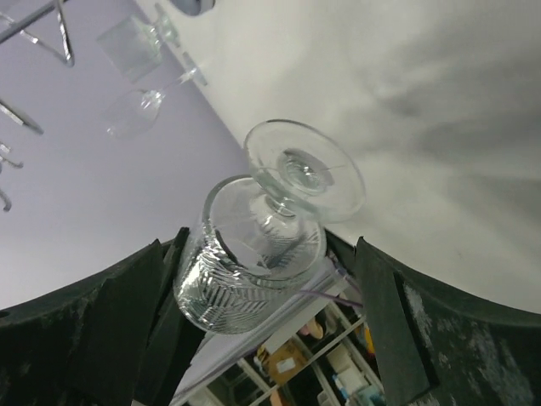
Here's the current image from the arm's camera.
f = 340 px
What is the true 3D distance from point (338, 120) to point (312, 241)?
About 10.7 centimetres
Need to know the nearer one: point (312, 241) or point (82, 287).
Point (82, 287)
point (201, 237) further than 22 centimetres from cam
No
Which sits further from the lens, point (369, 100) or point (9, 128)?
Point (9, 128)
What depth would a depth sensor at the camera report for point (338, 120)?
About 22.4 centimetres
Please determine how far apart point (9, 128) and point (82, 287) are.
About 92.7 centimetres
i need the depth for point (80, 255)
About 88.1 centimetres
